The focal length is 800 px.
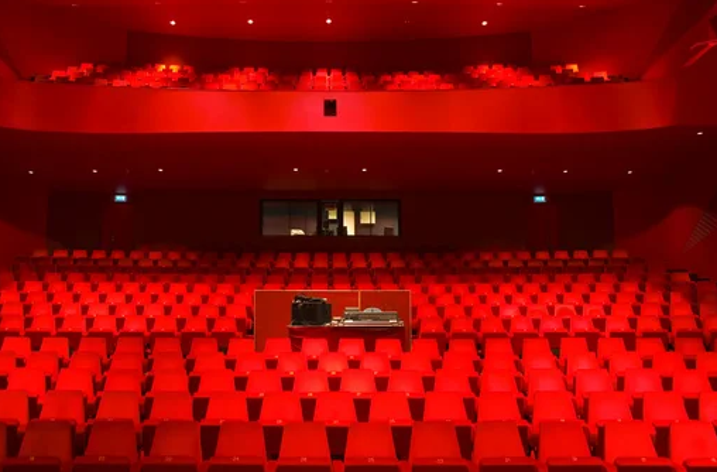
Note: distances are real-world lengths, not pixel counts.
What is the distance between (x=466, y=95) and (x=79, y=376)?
5.62 m

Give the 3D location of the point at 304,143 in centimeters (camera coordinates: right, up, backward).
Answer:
(-64, 109, -946)

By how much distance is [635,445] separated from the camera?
13.4ft

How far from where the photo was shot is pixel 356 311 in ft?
21.6

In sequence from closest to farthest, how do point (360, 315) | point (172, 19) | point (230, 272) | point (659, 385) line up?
point (659, 385)
point (360, 315)
point (230, 272)
point (172, 19)

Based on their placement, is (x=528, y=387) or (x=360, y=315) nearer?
(x=528, y=387)

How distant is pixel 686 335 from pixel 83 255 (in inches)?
301

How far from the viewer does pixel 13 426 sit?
163 inches

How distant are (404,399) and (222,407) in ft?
3.46

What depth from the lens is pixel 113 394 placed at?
186 inches

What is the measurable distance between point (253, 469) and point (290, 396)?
100cm

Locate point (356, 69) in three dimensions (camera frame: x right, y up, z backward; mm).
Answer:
(-34, 2573, -12498)

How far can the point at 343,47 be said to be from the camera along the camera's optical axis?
1258 centimetres

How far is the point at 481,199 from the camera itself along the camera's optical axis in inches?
519

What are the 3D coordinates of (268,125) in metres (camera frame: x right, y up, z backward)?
(-1.01, 1.24, -8.99)

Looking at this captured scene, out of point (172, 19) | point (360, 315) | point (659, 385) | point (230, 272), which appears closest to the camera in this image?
point (659, 385)

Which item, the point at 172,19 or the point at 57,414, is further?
the point at 172,19

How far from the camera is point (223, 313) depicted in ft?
25.7

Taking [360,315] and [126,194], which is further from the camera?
[126,194]

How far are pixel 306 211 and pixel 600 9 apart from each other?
17.4 feet

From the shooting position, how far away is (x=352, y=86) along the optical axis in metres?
10.7

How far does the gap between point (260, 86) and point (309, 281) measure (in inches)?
117

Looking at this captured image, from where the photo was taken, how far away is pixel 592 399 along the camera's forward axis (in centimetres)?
469
